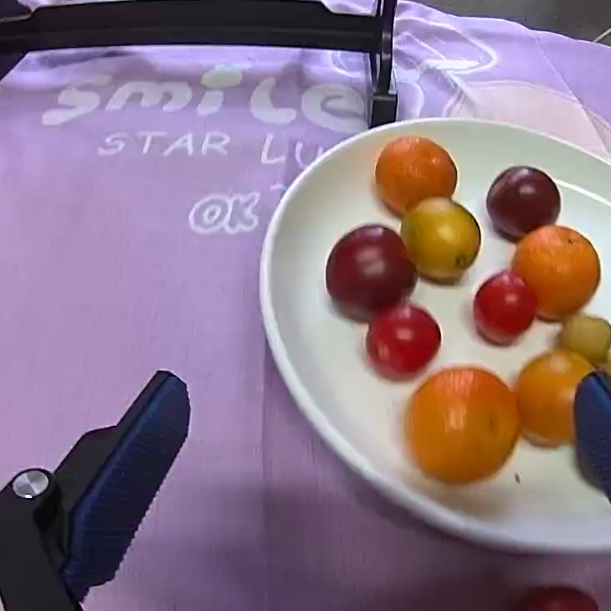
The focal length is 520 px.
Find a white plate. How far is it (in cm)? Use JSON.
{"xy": [538, 502], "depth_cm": 17.4}
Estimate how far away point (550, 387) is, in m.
0.181
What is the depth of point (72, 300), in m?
0.213
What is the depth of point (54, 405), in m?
0.177
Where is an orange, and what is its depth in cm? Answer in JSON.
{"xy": [557, 260], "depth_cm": 22.8}
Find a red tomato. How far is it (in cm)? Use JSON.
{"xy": [505, 302], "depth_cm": 21.5}
